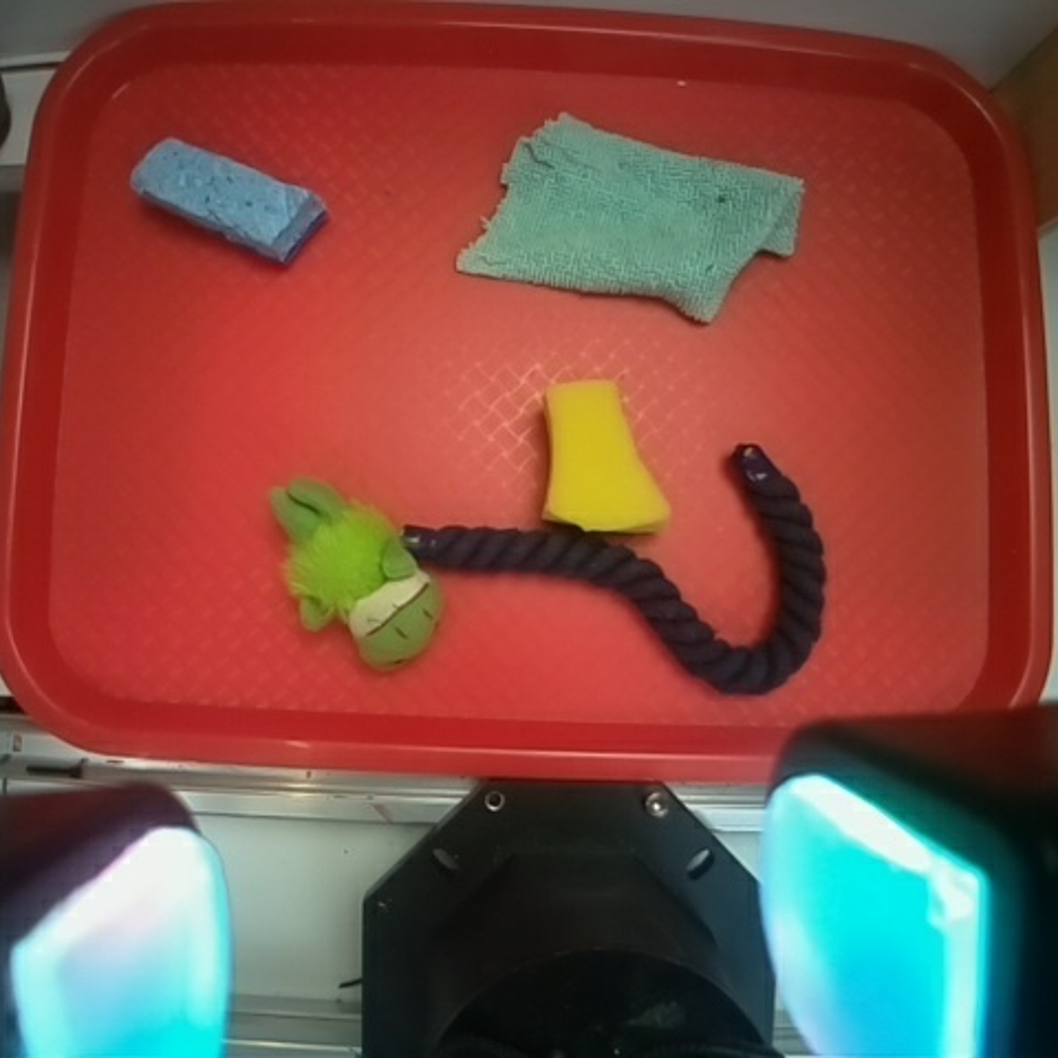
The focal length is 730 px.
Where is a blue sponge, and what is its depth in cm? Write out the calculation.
Location: (228, 195)
Edges: (212, 232), (243, 164)
Size in the image = sqrt((243 - 212)**2 + (232 - 164)**2) = 75 px
Physical size ~ 2.9 cm
Depth = focal length * physical size / size in the image = 730 * 2.9 / 75 = 28.2 cm
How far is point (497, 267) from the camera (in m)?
0.274
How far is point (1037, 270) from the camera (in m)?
0.259
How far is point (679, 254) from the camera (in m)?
0.268
